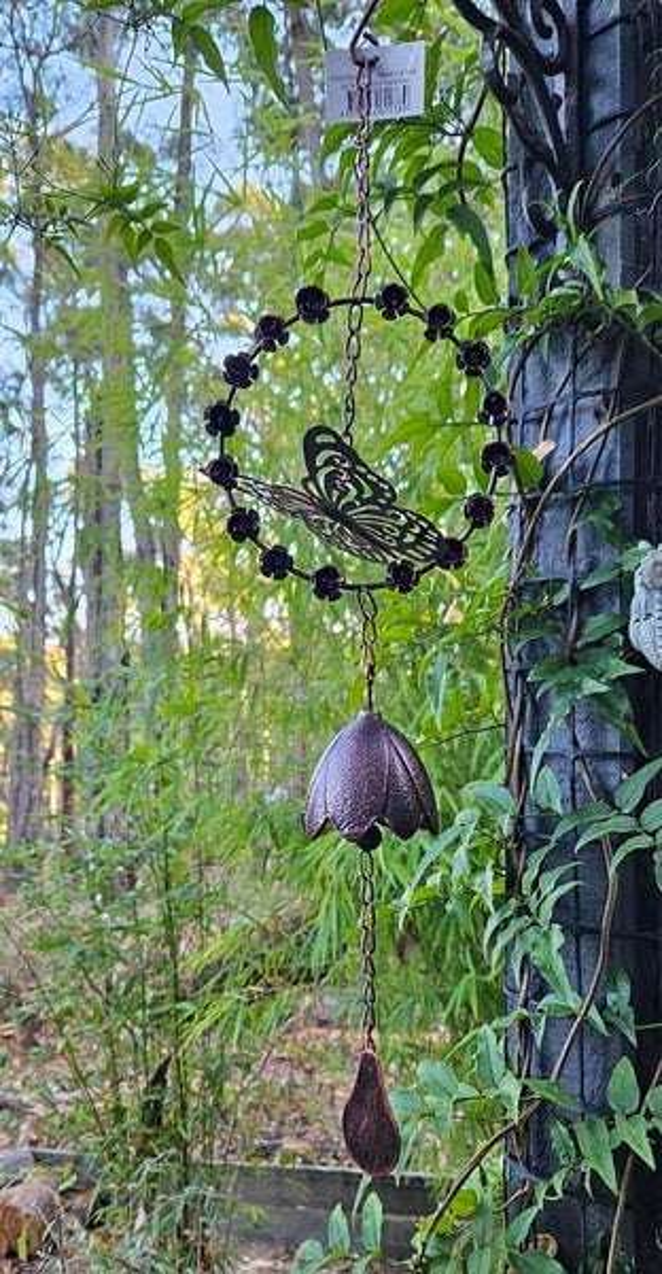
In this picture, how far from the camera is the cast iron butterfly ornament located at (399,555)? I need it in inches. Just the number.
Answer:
29
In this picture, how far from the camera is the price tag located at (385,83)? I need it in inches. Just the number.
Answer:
29
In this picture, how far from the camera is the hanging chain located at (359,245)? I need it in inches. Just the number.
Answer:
29
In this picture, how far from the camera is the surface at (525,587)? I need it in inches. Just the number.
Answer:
33
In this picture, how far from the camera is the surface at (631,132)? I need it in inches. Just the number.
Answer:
31
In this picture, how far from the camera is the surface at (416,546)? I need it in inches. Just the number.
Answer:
29
